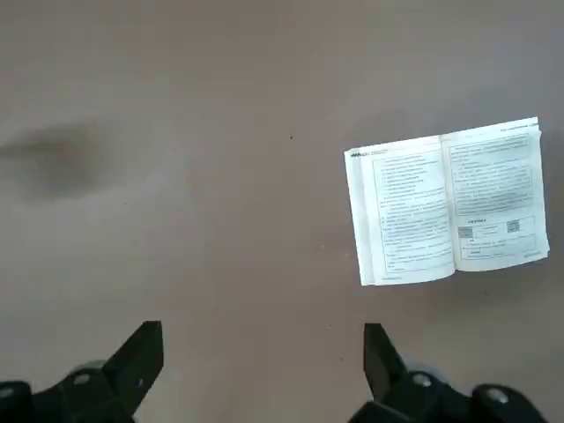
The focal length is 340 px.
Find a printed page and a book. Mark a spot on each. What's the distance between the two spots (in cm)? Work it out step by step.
Printed page: pixel (397, 178), depth ≈ 55.1 cm
Book: pixel (447, 203), depth ≈ 57.7 cm
Offset across the image ≈ 10.2 cm
Depth offset = 57.7 − 55.1 = 2.6 cm
Total distance = √(offset across the image² + depth offset²) = √(10.2² + 2.6²) = 10.5 cm
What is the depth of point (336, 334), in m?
0.619
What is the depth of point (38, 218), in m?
0.571
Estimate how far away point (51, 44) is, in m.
0.539
